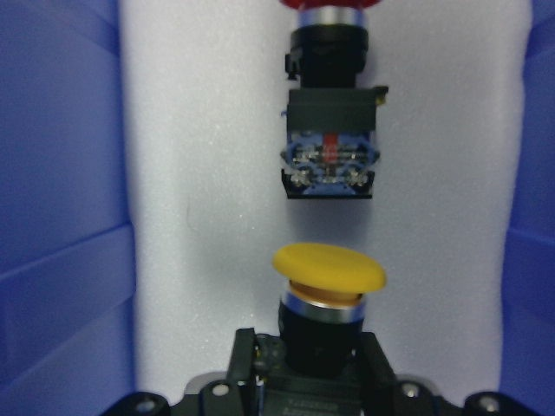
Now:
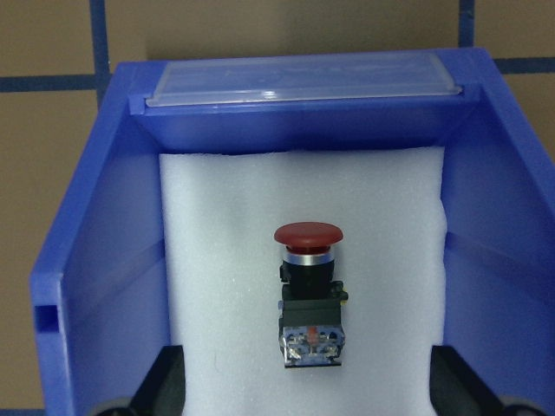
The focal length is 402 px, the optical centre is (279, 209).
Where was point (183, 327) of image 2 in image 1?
[144, 162]
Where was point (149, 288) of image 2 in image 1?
[88, 70]
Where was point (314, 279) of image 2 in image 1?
[337, 57]
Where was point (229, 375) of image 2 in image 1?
[207, 236]
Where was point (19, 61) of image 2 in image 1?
out of view
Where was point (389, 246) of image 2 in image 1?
[445, 48]
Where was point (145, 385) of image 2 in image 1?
on the gripper
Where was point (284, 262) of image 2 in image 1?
[293, 36]
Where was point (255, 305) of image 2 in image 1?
[247, 133]
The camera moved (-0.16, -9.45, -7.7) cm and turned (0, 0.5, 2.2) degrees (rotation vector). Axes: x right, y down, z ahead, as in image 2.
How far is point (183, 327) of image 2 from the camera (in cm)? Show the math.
Same point in image 1: (144, 162)
Lens distortion: small
Without the rotation = (144, 162) rotated by (0, -0.5, -2.2) degrees = (138, 167)
Disparity in y = 167 - 327 = -160 px
Pixels from centre = 167 - 209 = -42 px
Depth = (focal length * move down - pixels from centre * move ahead) / disparity = (402 * (-9.45) - (-42) * (-7.7)) / (-160) = (-3798.9 - 323.4) / (-160) = -4122.3 / (-160) = 25.8 cm
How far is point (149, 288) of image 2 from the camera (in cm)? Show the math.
Same point in image 1: (88, 70)
Lens distortion: small
Without the rotation = (88, 70) rotated by (0, -0.5, -2.2) degrees = (78, 77)
Disparity in y = 77 - 288 = -211 px
Pixels from centre = 77 - 209 = -132 px
Depth = (focal length * move down - pixels from centre * move ahead) / disparity = (402 * (-9.45) - (-132) * (-7.7)) / (-211) = (-3798.9 - 1016.4) / (-211) = -4815.3 / (-211) = 22.8 cm
